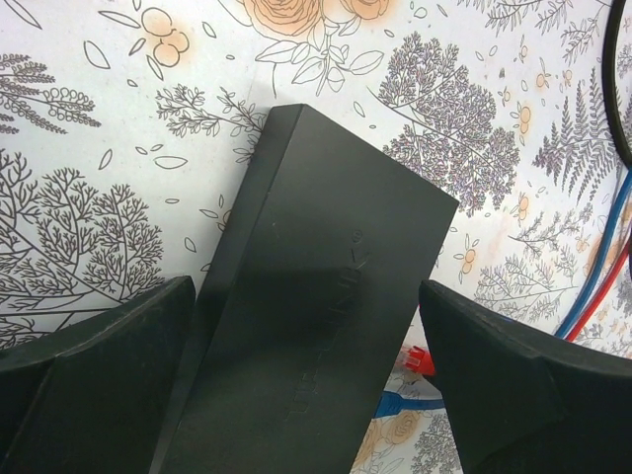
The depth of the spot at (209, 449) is 0.145 meters.
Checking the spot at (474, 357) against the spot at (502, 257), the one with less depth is the spot at (474, 357).
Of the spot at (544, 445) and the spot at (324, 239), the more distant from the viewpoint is the spot at (324, 239).
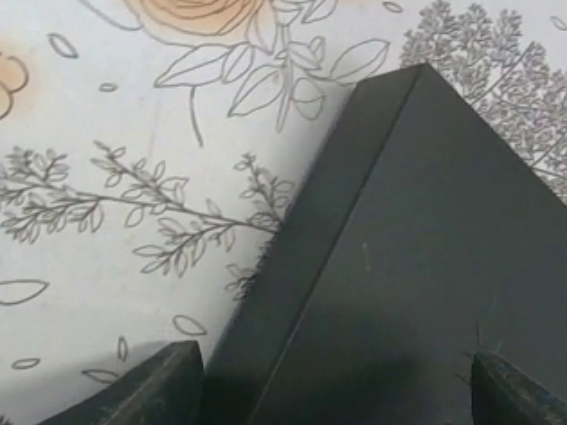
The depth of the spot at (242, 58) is 0.163 meters.
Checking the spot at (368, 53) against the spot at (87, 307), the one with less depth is the spot at (87, 307).
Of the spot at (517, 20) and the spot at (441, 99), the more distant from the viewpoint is the spot at (517, 20).
